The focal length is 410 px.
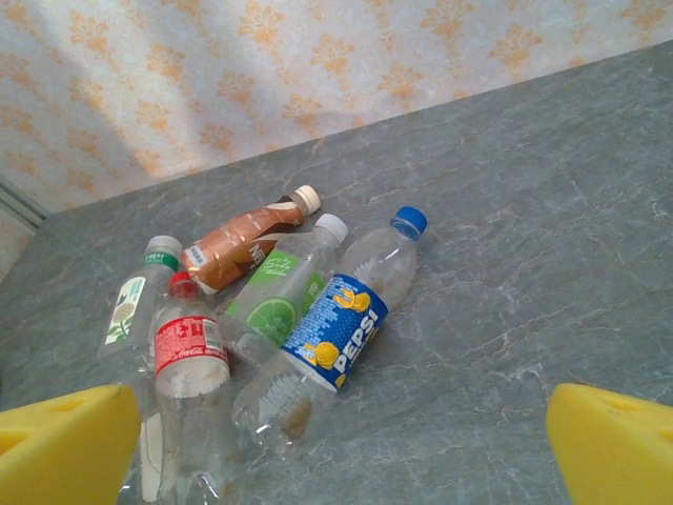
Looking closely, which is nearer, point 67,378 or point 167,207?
point 67,378

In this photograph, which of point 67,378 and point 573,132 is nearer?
point 573,132

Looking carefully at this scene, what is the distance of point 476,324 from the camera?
333mm

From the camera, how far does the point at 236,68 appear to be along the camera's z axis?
0.540 metres

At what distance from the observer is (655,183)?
1.165ft

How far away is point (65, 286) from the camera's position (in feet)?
1.922

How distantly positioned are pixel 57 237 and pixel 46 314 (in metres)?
0.187

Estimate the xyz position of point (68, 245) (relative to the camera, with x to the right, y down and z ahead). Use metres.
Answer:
(-0.438, -0.005, 0.656)

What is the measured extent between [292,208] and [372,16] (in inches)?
9.76

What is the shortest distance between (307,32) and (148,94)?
247mm

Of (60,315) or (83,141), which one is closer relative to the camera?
(60,315)

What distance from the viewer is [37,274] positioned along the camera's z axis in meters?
0.636

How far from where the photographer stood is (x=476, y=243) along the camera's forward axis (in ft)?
1.254

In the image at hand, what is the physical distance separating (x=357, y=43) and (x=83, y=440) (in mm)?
523

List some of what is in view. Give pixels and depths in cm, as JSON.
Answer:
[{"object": "Pepsi bottle", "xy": [337, 331], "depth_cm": 31.2}]

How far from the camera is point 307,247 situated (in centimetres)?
38.0

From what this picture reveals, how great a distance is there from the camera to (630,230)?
336 mm

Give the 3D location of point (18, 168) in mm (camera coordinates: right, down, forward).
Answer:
(-556, -138, 702)
